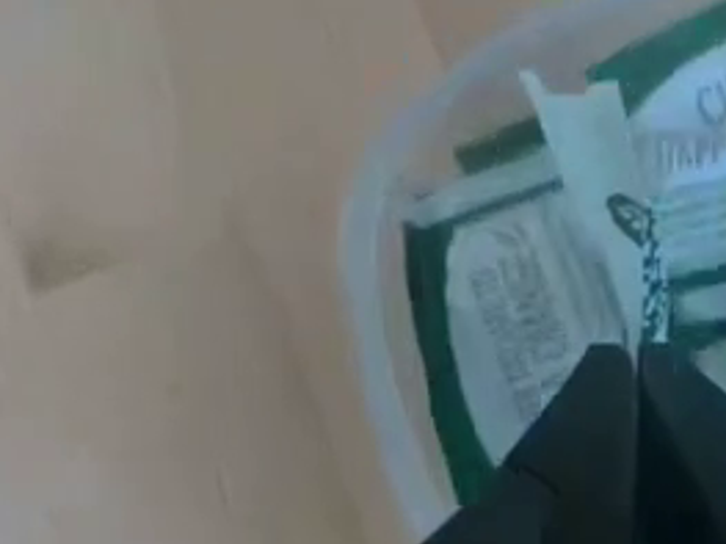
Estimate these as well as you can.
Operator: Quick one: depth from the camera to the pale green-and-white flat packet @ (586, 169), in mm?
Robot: Approximately 124 millimetres
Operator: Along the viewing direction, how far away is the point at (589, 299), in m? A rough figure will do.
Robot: Approximately 0.13 metres
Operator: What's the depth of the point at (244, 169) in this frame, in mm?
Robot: Approximately 183 millimetres
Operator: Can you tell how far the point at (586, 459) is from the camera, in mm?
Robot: Approximately 71 millimetres
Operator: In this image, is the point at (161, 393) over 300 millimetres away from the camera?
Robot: No
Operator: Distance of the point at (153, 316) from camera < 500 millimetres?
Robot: Yes
